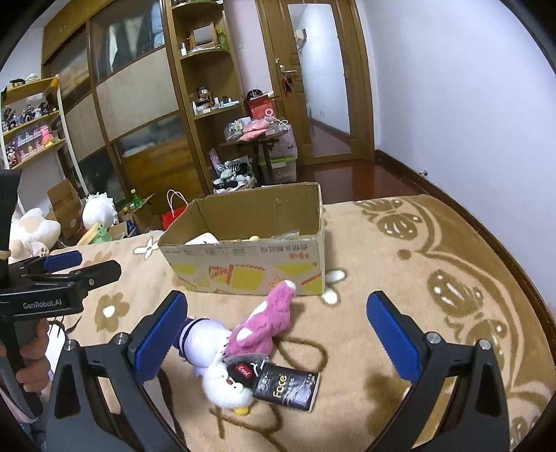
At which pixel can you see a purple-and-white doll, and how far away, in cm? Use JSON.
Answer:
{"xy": [203, 334], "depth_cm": 22.5}

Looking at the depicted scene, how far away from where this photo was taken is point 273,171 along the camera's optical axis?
1.58m

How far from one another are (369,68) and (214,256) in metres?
2.15

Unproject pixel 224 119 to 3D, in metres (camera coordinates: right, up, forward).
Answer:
(-0.380, 0.795, 1.358)

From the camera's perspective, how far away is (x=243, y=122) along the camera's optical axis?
120.5cm

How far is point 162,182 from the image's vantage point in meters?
1.43

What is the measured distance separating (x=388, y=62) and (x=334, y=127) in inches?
33.41

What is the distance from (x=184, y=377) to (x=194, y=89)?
1.54m

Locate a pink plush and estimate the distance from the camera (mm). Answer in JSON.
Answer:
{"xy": [268, 322], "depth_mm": 226}

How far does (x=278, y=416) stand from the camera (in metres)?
0.17

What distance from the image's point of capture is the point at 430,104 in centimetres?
95.5

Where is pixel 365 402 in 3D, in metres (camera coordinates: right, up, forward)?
(0.095, -0.184, 0.161)

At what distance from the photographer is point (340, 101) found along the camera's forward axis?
5.489ft

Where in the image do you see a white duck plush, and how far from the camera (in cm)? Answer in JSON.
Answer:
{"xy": [226, 386], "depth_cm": 18.0}

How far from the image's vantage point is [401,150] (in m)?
1.50

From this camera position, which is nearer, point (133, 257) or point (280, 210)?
point (280, 210)

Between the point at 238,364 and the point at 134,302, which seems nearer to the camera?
the point at 238,364

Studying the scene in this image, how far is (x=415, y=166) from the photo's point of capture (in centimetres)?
136.5

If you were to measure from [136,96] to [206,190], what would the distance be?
2.861 ft

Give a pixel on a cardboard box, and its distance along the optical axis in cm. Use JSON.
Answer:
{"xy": [250, 268], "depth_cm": 28.3}

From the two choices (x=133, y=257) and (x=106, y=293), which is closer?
(x=106, y=293)
